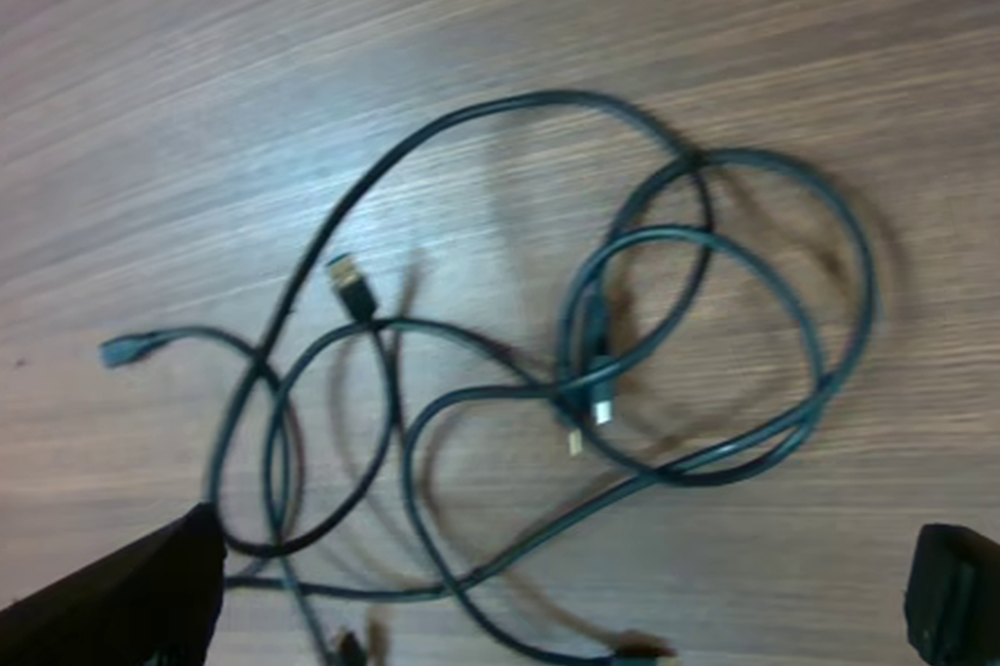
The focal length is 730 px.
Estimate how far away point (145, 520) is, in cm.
42.1
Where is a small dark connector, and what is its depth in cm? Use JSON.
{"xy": [345, 277], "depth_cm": 35.7}
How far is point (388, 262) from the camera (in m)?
0.35
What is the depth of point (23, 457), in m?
0.45
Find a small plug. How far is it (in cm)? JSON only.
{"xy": [125, 349], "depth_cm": 41.2}
